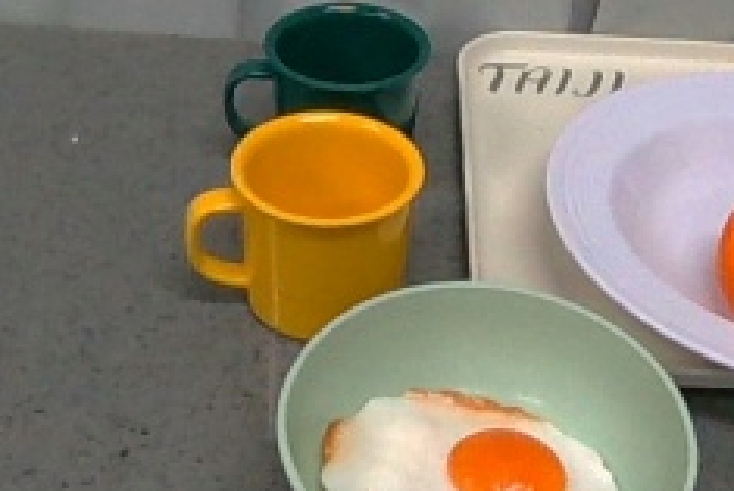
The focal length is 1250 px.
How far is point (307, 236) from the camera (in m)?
0.481
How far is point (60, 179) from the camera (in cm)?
60.5
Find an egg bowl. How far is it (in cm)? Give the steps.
Location: (485, 467)
Opposite edges: (282, 461), (694, 461)
Apparent size = 694 - 282 = 412 px
Actual size ≈ 13.2 cm
Depth = focal length * actual size / apparent size = 1250 * 13.2 / 412 = 40.0 cm
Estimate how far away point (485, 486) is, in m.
0.421
